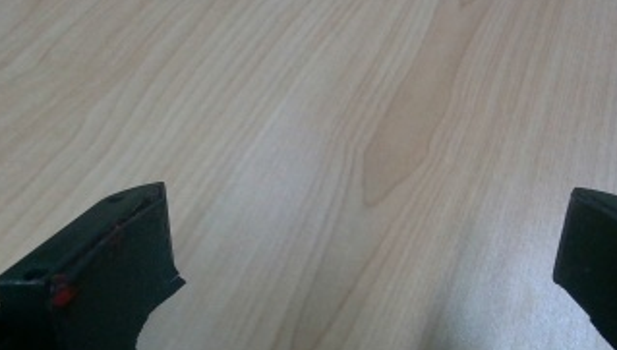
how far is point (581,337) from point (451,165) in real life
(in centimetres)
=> 7.1 centimeters
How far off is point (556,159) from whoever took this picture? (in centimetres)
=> 15.8 centimeters
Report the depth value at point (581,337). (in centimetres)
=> 12.1 centimeters
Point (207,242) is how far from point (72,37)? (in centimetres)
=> 14.8 centimeters
